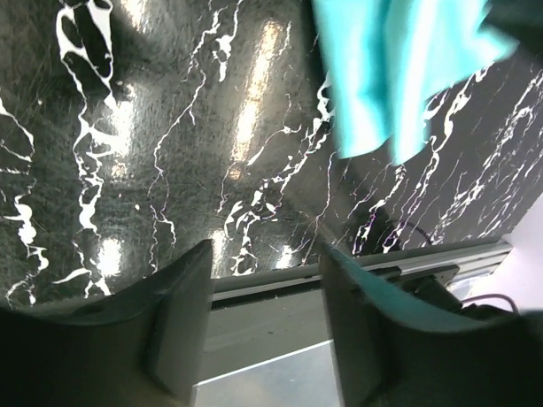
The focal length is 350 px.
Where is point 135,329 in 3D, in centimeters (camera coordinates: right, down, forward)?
(-2.7, 2.5, 6.7)

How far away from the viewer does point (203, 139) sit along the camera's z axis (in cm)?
23.0

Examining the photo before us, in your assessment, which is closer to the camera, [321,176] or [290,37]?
[290,37]

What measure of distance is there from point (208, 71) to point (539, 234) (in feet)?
2.467

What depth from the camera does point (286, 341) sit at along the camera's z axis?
444 millimetres

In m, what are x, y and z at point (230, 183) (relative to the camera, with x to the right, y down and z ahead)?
(-0.031, -0.015, 0.262)

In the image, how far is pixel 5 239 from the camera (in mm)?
203

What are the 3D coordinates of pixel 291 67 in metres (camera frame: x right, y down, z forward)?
(0.014, -0.091, 0.232)

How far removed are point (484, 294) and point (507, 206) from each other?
298 mm

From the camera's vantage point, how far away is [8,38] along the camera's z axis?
154 mm

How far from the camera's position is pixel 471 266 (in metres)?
0.656

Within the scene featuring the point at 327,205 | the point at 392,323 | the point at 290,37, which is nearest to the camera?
the point at 392,323

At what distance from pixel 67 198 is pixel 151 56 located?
9.9 centimetres

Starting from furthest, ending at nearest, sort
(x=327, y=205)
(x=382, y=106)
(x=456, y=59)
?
(x=327, y=205), (x=456, y=59), (x=382, y=106)

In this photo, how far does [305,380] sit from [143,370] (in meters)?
0.557

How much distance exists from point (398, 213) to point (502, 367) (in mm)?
390

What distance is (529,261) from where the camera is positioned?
698 mm

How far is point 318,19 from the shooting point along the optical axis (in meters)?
0.214

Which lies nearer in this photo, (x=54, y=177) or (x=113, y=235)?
(x=54, y=177)

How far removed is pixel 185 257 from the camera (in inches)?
4.71

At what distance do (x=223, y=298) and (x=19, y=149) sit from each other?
0.712ft

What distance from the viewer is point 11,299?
0.227m

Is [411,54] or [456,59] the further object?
[456,59]
